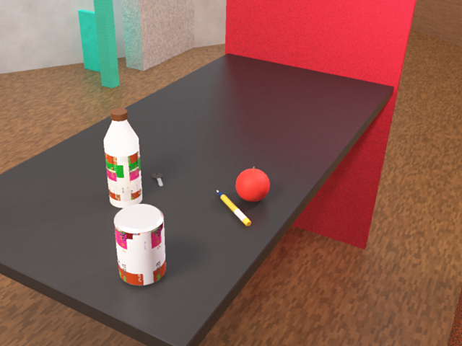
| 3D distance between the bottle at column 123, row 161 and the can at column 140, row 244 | 0.227 meters |
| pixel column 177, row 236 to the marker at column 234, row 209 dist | 0.128 meters |
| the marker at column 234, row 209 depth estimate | 0.996 meters |
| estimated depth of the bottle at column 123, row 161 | 0.956 meters |
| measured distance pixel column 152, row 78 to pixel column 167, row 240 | 2.590 meters |
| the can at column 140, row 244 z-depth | 0.778 meters |
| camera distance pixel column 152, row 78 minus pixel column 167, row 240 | 2.454 meters |
